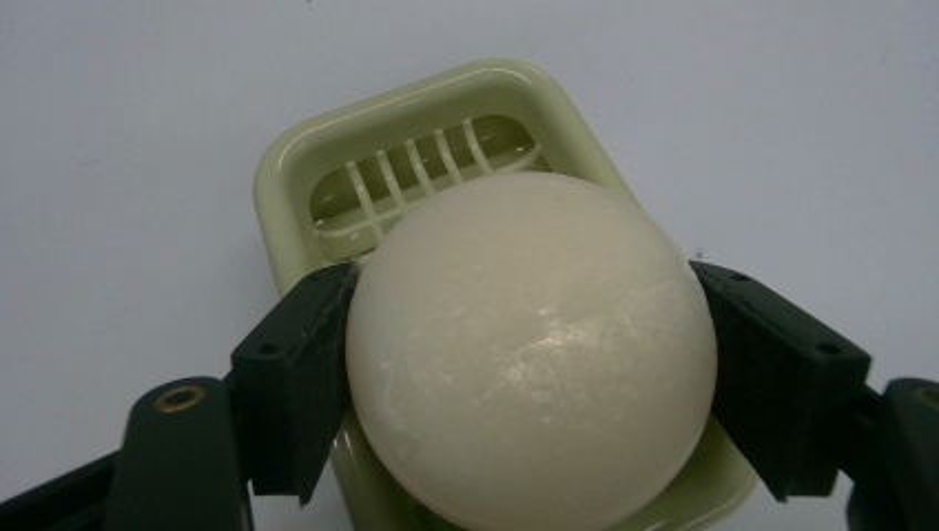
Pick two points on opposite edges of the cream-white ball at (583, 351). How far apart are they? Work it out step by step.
Actual size ≈ 6.0 cm
Edge pixels: (348, 351), (714, 351)
Apparent size = 714 - 348 = 366 px
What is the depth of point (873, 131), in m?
0.159
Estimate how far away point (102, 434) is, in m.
0.128
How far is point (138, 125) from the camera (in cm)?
16.5
